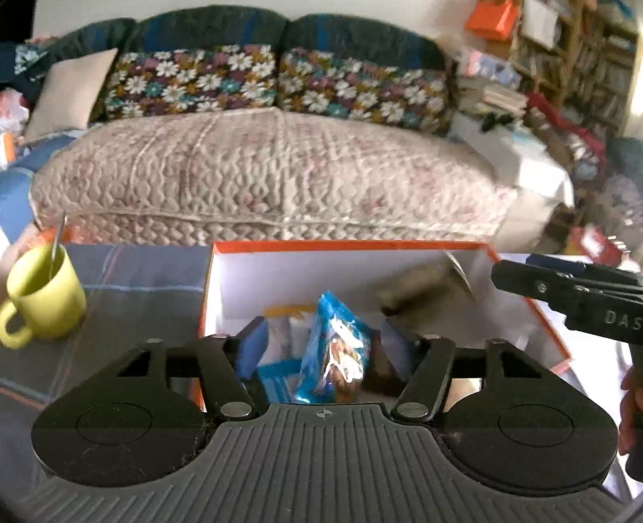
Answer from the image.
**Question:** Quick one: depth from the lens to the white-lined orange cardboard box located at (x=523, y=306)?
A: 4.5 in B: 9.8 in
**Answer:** B

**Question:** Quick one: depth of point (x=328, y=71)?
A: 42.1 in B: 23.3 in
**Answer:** A

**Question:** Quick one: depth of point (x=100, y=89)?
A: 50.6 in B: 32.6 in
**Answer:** B

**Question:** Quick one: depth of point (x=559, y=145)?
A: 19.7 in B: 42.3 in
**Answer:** B

